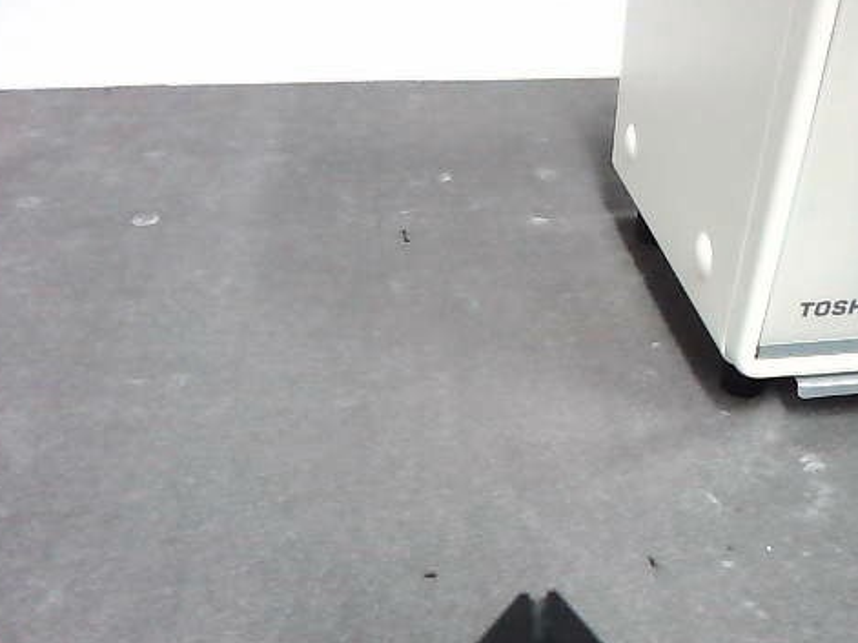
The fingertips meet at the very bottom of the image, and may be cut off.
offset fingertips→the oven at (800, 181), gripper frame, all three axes Right: 83 mm, up: 48 mm, forward: 174 mm.
